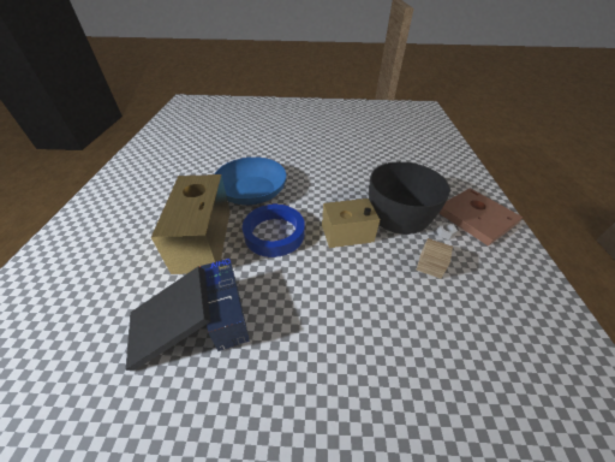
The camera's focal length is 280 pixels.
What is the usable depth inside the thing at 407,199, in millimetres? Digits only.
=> 65
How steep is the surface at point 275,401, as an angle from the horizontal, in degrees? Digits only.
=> 0
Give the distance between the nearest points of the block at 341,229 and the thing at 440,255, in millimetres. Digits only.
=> 74
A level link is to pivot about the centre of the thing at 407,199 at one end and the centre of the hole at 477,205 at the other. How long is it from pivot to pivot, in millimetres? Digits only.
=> 143
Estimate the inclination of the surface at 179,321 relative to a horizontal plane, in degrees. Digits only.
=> 29
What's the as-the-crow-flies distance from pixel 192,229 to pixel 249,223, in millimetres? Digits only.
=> 107
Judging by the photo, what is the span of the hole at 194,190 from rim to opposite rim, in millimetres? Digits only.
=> 35
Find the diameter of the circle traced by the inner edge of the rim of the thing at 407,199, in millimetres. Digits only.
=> 125
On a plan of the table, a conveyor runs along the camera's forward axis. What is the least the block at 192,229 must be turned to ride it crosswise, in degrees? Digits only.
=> 86
